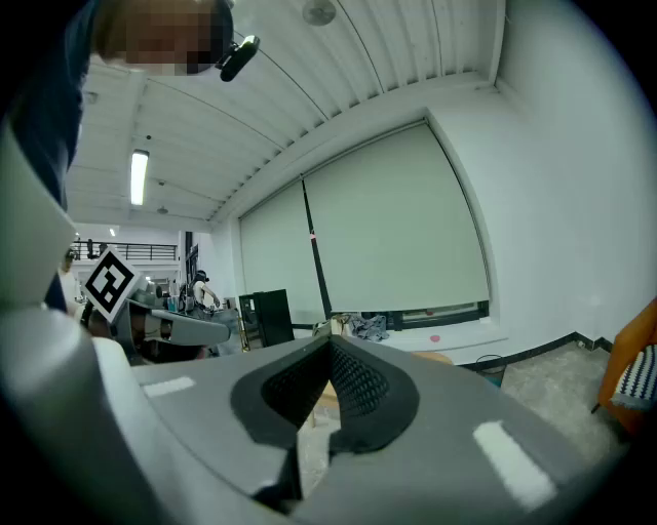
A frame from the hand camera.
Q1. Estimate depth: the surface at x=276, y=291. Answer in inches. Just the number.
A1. 62.4

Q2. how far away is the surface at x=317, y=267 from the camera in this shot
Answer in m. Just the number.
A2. 1.922

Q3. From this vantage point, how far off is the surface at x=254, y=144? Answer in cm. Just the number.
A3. 159.1

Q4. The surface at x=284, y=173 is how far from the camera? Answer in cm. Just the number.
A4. 194.4

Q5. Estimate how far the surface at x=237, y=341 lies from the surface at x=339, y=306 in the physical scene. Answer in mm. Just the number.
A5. 1801

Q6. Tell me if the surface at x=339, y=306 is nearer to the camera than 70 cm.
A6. No.

